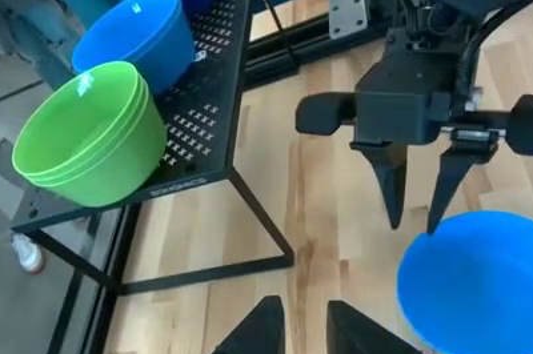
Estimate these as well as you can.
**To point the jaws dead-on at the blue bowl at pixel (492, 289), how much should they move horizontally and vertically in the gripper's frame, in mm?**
You'd move 163 millimetres right and 93 millimetres down.

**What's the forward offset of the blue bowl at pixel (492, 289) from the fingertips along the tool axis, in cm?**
20.5 centimetres more.

